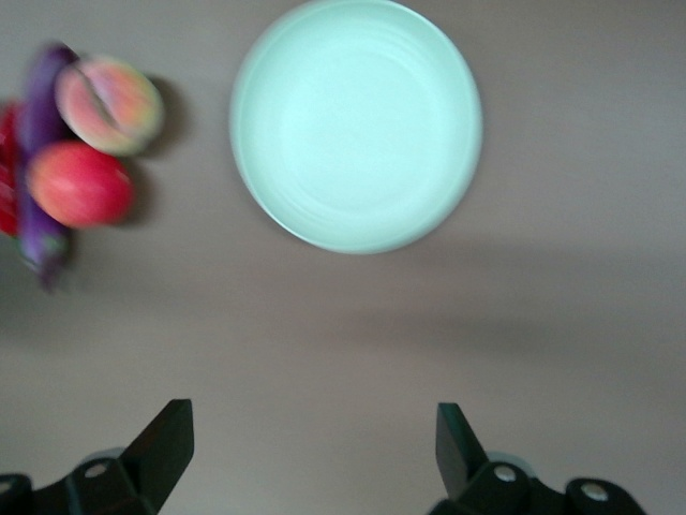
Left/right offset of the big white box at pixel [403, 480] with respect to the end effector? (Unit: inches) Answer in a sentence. I can't find the big white box in this picture.
Point to the green plate. [356, 122]
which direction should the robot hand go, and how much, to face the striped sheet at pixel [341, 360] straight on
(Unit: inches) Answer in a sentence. This image doesn't seem to have a striped sheet in it.
